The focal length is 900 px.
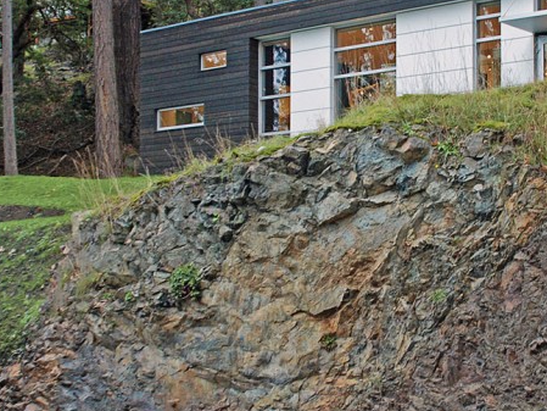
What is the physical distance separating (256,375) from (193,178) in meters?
2.53

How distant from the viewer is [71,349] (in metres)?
10.4

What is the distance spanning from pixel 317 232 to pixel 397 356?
1683mm

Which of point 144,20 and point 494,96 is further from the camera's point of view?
point 144,20

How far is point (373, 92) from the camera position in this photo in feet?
47.0

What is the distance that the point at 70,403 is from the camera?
9991mm

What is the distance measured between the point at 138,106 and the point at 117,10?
2696mm

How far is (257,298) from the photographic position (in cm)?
950

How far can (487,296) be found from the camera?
813 cm

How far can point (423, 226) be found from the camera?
8.85m

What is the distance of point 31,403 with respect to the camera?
33.5ft

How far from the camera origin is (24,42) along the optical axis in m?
28.0

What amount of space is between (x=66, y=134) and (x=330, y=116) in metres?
12.8

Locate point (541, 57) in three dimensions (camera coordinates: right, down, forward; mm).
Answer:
(4128, -2274, 13496)

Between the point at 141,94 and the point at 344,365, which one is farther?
the point at 141,94

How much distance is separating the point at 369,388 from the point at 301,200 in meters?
2.22

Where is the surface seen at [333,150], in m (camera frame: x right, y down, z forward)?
(0.64, -0.59, 9.61)

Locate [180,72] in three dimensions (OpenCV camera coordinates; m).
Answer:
(-1.79, -2.59, 17.65)

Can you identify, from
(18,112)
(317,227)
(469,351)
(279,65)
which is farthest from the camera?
(18,112)

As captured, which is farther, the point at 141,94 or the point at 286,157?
the point at 141,94

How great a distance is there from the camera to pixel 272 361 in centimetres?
912

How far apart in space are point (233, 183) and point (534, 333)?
3.85 metres

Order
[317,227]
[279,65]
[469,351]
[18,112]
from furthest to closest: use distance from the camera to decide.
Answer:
1. [18,112]
2. [279,65]
3. [317,227]
4. [469,351]
